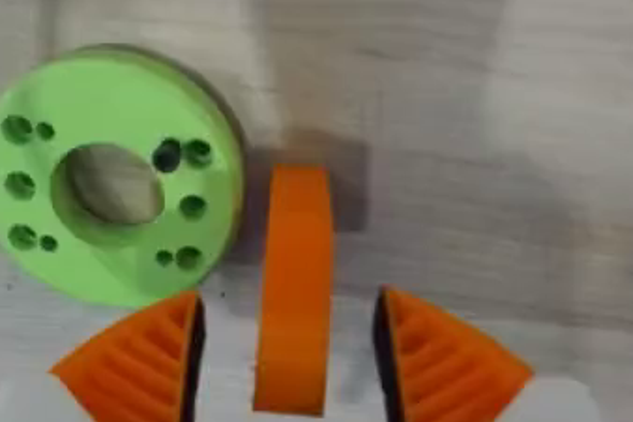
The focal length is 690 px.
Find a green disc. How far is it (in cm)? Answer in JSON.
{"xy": [109, 94], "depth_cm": 21.1}
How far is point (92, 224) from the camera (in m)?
0.245
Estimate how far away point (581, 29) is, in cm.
21.8
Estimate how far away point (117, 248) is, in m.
0.237
